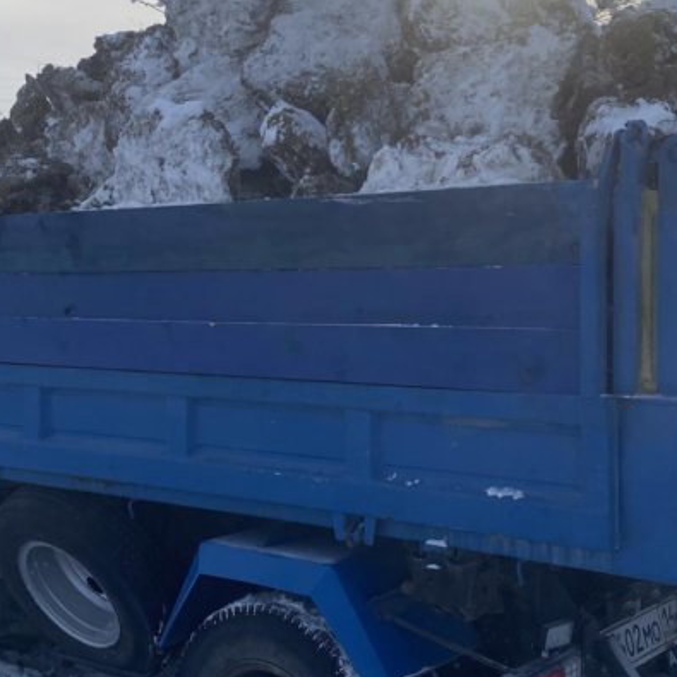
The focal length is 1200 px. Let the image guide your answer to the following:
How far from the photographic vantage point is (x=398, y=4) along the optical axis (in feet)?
18.8

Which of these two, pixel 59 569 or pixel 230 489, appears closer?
pixel 230 489

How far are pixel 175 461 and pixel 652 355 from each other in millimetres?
1688

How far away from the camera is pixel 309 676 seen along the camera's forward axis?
3660mm

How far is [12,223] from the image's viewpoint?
452 cm

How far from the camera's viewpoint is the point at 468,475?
3.32 m

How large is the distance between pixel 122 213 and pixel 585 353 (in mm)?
1780

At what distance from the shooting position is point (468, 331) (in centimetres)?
329

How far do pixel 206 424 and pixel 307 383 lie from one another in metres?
0.46

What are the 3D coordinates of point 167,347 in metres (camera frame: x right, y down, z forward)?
(-0.57, 0.03, 4.02)

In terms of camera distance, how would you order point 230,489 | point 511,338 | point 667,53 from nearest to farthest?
1. point 511,338
2. point 230,489
3. point 667,53

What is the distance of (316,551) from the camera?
3.77 metres

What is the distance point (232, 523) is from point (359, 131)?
1.85 metres

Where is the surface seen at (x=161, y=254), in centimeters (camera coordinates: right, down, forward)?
(-59, -28, 402)

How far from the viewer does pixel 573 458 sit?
123 inches

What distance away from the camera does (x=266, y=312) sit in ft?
12.3

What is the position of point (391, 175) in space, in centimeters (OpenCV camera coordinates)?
(21, -65, 481)

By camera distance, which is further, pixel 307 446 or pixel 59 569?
pixel 59 569

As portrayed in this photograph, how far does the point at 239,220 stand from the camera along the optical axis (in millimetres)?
3808

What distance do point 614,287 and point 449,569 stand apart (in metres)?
0.98

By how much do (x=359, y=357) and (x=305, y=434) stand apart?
32 centimetres

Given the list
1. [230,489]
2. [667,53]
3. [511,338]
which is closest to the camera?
[511,338]

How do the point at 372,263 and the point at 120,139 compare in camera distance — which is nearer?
the point at 372,263
